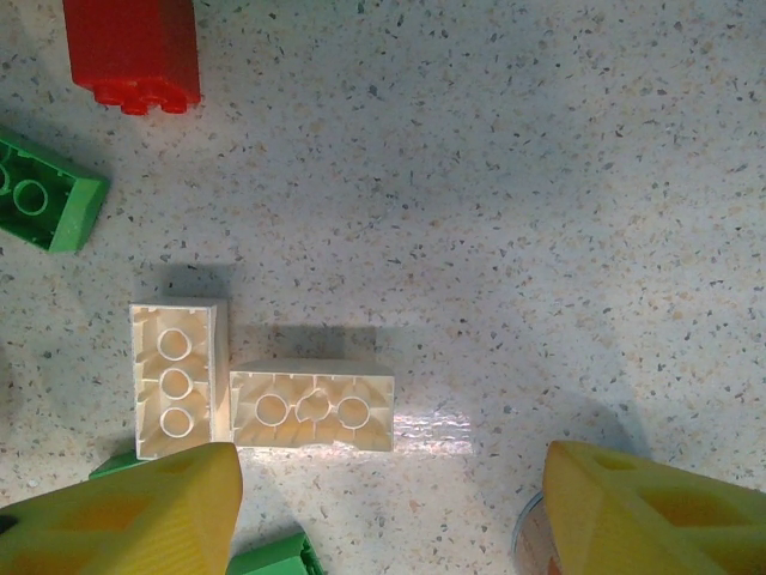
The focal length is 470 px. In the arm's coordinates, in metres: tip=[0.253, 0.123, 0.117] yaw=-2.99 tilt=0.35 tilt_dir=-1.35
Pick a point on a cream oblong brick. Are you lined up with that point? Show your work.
Cream oblong brick: at (180, 332)
Spot straight below the gripper: (396, 346)
Offset right in the image ≈ -0.083 m
Offset up in the image ≈ 0.010 m
Image right, in the arm's axes = (cos(yaw), sin(yaw)) = (cos(-2.99), sin(-2.99)) = (-0.989, -0.151)
Image up, in the arm's axes = (-sin(yaw), cos(yaw)) = (0.151, -0.989)
Move = offset right × image right + offset up × image up = -0.083 × (-0.989, -0.151) + 0.010 × (0.151, -0.989) = (0.084, 0.003) m
New position = tip + move = (0.253, 0.123) + (0.084, 0.003) = (0.337, 0.126) m
Distance to move = √(0.084² + 0.003²) = 0.084 m
Lined up (within 0.02 m)? 0.084 ≥ 0.02, so no
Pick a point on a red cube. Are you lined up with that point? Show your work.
Red cube: at (132, 47)
Spot straight below the gripper: (396, 346)
Offset right in the image ≈ -0.088 m
Offset up in the image ≈ 0.110 m
Image right, in the arm's axes = (cos(yaw), sin(yaw)) = (cos(-2.99), sin(-2.99)) = (-0.989, -0.151)
Image up, in the arm's axes = (-sin(yaw), cos(yaw)) = (0.151, -0.989)
Move = offset right × image right + offset up × image up = -0.088 × (-0.989, -0.151) + 0.110 × (0.151, -0.989) = (0.104, -0.096) m
New position = tip + move = (0.253, 0.123) + (0.104, -0.096) = (0.357, 0.027) m
Distance to move = √(0.104² + (-0.096)²) = 0.142 m
Lined up (within 0.02 m)? 0.142 ≥ 0.02, so no
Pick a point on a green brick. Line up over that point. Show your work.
Green brick: at (52, 198)
Spot straight below the gripper: (396, 346)
Offset right in the image ≈ -0.129 m
Offset up in the image ≈ 0.061 m
Image right, in the arm's axes = (cos(yaw), sin(yaw)) = (cos(-2.99), sin(-2.99)) = (-0.989, -0.151)
Image up, in the arm's axes = (-sin(yaw), cos(yaw)) = (0.151, -0.989)
Move = offset right × image right + offset up × image up = -0.129 × (-0.989, -0.151) + 0.061 × (0.151, -0.989) = (0.137, -0.041) m
New position = tip + move = (0.253, 0.123) + (0.137, -0.041) = (0.390, 0.082) m
Distance to move = √(0.137² + (-0.041)²) = 0.143 m
Already lined up (within 0.02 m)? 0.143 ≥ 0.02, so no
